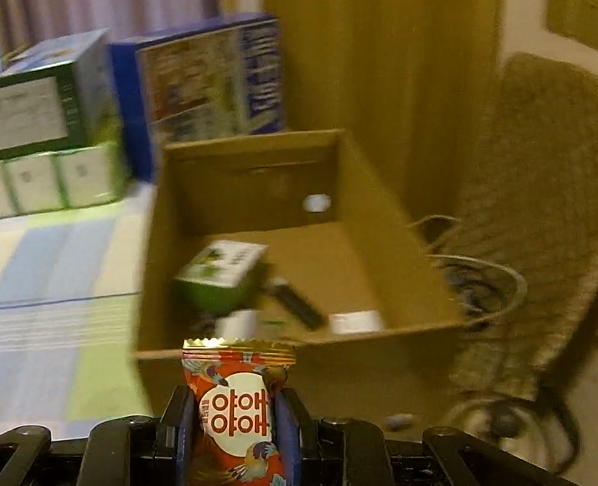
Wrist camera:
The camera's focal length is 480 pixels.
From the viewpoint of this photo, the green-and-white carton at pixel <220, 268> is 47.1 cm away.
Seen from the camera, point <440, 381> lies at a depth of 32.3 cm.
In this photo, of point <72, 418> and the red packet at pixel <236, 431>, the more distant one is point <72, 418>.
Of point <545, 353> and point <380, 469>, the camera is farther from point <545, 353>.
Along the camera's viewing axis, point <89, 57> is 64.5 cm out.
distance from the green-and-white carton at pixel <220, 268> to the red packet at pixel <236, 431> is roughly 35.2 cm
